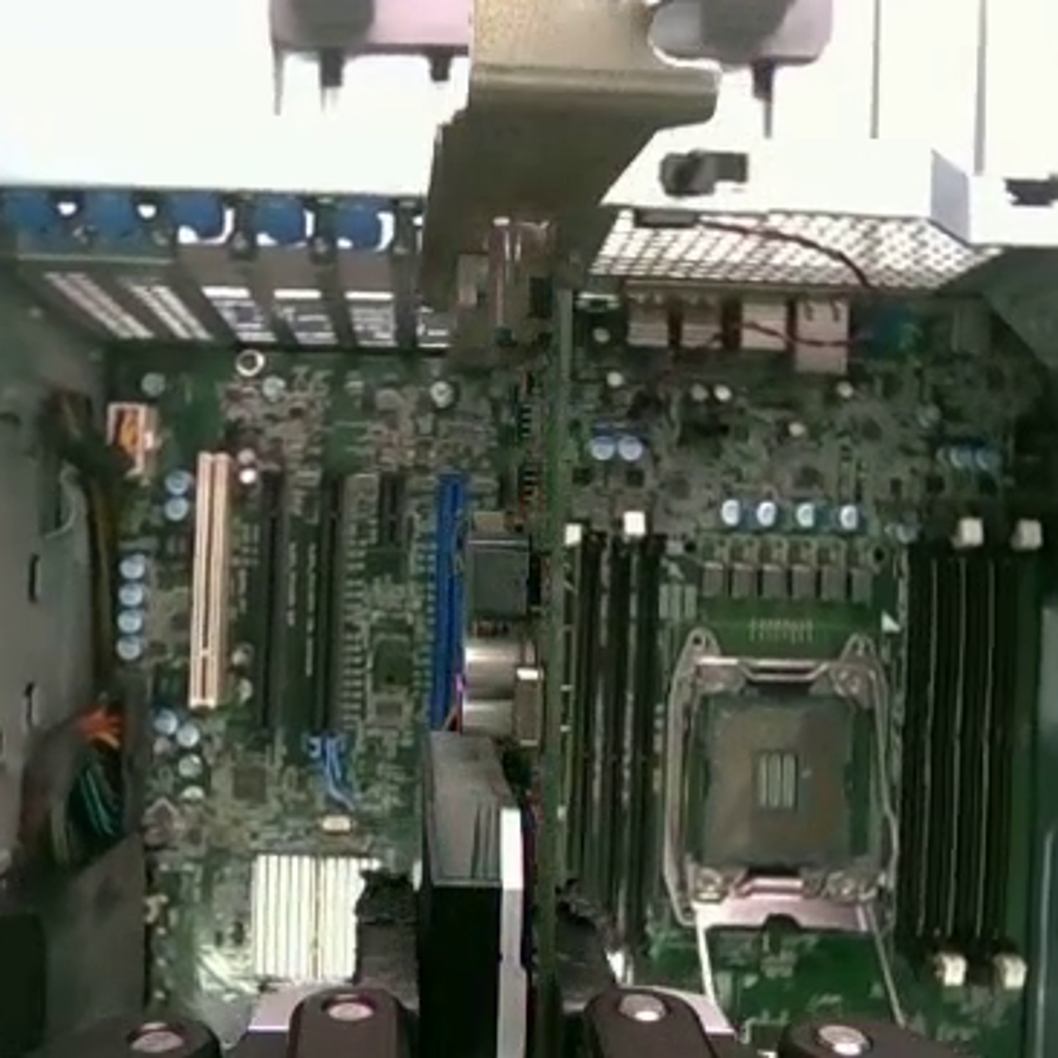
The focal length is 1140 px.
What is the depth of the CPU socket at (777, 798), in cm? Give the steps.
Physical span ≈ 8.7 cm
Opposite edges: (777, 660), (777, 917)
Apparent span = 917 - 660 = 257 px
Depth = focal length * physical span / apparent span = 1140 * 8.7 / 257 = 38.6 cm
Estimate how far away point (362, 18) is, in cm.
40.7
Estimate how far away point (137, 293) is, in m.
0.32
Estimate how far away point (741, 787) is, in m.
0.39
